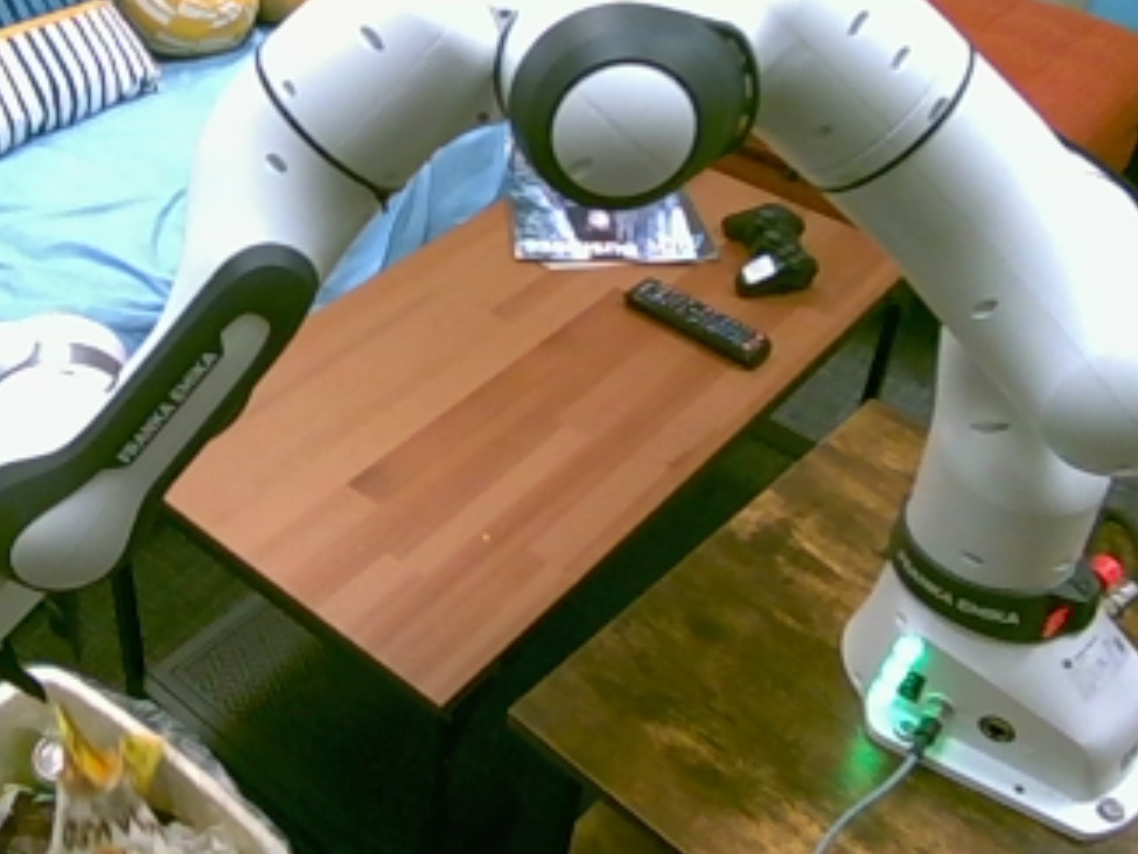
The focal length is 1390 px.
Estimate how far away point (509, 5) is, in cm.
72.7
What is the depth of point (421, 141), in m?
0.738
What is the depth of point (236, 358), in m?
0.746
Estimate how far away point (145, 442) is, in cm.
75.3
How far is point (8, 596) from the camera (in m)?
0.947
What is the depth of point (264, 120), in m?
0.733
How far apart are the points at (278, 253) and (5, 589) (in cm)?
36.6
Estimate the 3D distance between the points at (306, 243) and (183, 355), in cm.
8.8
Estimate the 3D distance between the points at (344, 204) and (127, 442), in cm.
17.3
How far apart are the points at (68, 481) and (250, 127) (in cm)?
21.5
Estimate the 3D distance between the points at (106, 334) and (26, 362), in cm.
5.8
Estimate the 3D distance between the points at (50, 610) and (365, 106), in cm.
48.4
